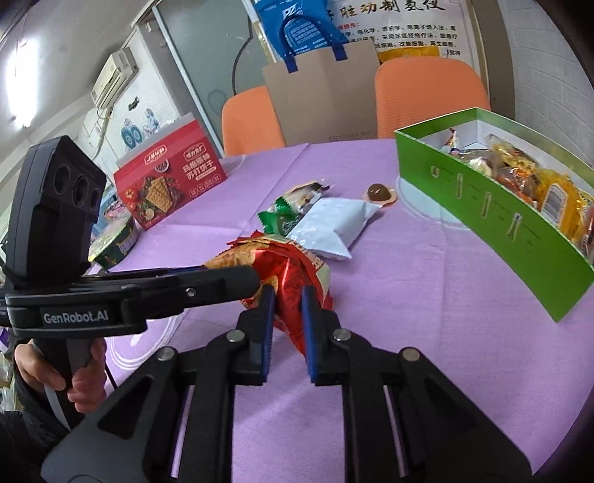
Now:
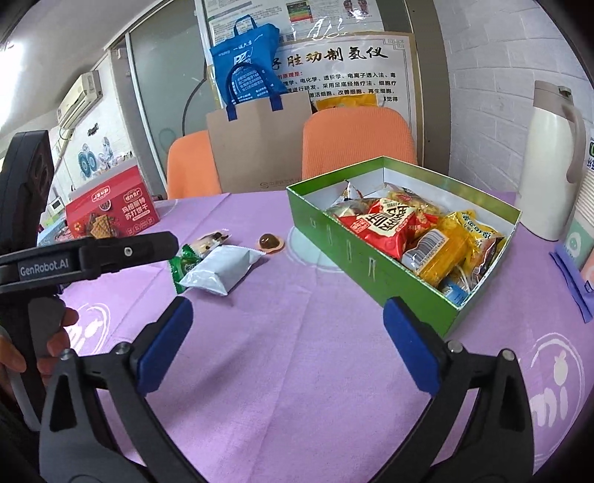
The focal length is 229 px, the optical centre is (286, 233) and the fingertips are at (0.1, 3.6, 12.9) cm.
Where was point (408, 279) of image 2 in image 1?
[558, 239]
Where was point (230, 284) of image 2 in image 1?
[347, 244]
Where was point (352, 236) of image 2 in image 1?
[497, 187]
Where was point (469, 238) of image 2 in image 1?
[577, 204]
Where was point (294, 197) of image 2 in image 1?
[409, 141]
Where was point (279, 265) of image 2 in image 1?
[398, 221]
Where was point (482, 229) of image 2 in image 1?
[584, 195]
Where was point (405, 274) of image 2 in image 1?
[556, 234]
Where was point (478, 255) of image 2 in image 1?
[585, 223]
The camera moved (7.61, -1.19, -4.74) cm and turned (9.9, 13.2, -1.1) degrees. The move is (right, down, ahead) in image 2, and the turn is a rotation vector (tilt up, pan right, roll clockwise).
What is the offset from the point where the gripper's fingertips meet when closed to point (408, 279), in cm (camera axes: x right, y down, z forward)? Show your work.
Match in image 1: (558, 239)
Lens distortion: too large to triangulate
Depth ≈ 15.5 cm
Right of the camera ≈ 9.4 cm
Down from the camera ≈ 3.5 cm
Offset = (right, down, depth) − fingertips = (9.4, 3.5, 15.5) − (0.1, 3.6, 12.9) = (9.3, -0.1, 2.6) cm
Between the fingers? no
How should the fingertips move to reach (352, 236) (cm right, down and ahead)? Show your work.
Match in image 1: (497, 187)
Lens distortion: too large to triangulate
Depth ≈ 21.1 cm
Right of the camera ≈ 6.3 cm
Down from the camera ≈ 0.2 cm
Offset = (right, down, depth) − fingertips = (6.3, 0.2, 21.1) − (0.1, 3.6, 12.9) = (6.2, -3.4, 8.2) cm
Between the fingers? no
